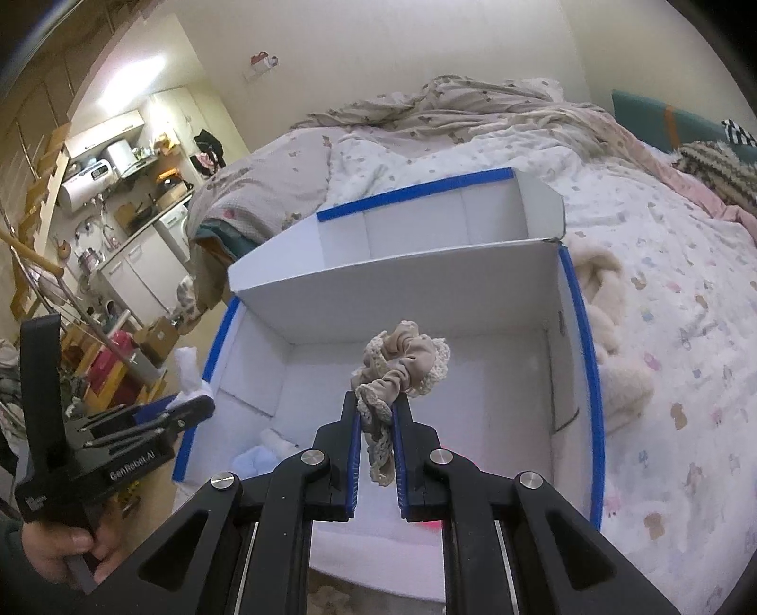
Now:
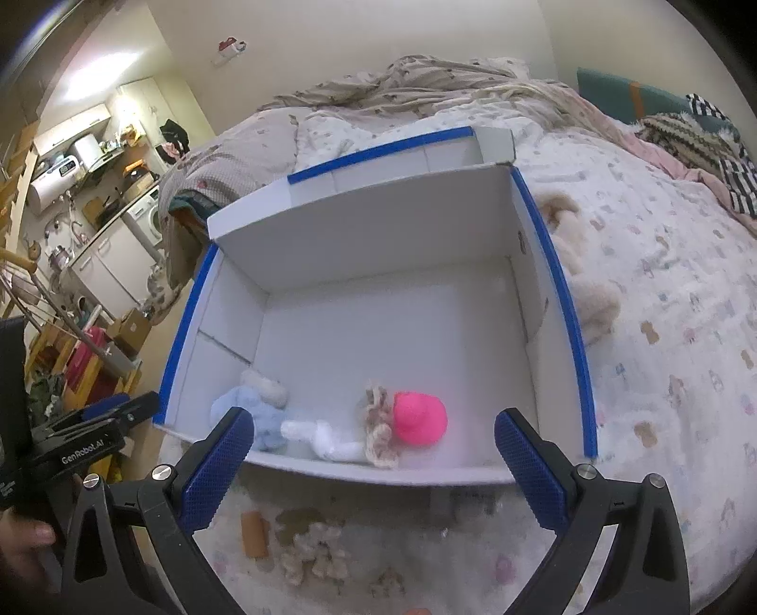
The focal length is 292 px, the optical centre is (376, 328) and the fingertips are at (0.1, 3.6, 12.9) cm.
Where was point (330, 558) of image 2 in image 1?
[336, 614]
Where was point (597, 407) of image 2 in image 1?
[613, 495]
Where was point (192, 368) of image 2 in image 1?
[213, 425]
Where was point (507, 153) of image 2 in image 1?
[556, 223]
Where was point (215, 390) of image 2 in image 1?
[235, 447]
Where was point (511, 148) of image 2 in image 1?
[561, 217]
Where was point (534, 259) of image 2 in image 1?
[571, 347]
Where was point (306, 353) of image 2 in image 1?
[328, 418]
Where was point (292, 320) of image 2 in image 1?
[315, 378]
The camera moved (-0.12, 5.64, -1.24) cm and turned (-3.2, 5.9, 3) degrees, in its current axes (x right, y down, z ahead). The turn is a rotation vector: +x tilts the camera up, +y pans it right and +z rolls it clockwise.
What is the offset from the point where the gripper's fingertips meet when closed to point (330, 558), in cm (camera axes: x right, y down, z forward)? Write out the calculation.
Same point in image 1: (336, 614)
Lens distortion: too large to triangulate
Depth by eye ≈ 18.0 cm
Right of the camera ≈ -3.7 cm
Down from the camera ≈ 18.7 cm
From the fingertips = (right, down, depth) − fingertips = (-3.7, 18.7, 18.0) − (0.1, 3.6, 12.9) = (-3.8, 15.1, 5.1) cm
Between the fingers? no
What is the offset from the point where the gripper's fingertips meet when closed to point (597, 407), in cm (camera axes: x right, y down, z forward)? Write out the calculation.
Same point in image 1: (613, 495)
Lens distortion: too large to triangulate
Depth by eye ≈ 19.5 cm
Right of the camera ≈ 19.5 cm
Down from the camera ≈ 7.0 cm
From the fingertips = (right, down, depth) − fingertips = (19.5, 7.0, 19.5) − (0.1, 3.6, 12.9) = (19.4, 3.4, 6.6) cm
Between the fingers? no
